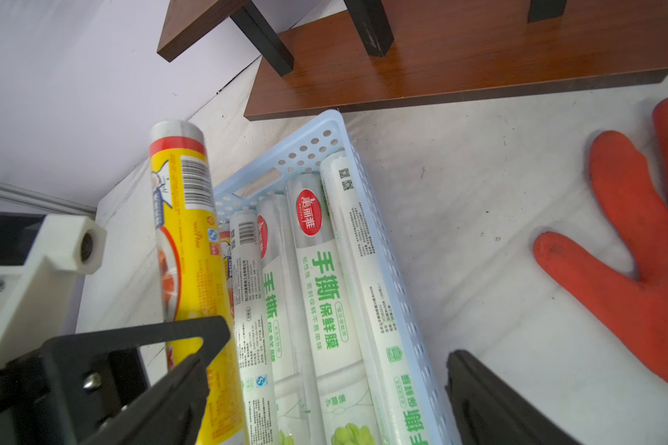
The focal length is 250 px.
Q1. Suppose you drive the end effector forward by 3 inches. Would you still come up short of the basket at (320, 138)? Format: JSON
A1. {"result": true}

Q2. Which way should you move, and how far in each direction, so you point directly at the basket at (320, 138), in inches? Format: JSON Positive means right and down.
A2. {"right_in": -0.3, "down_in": -1.6}

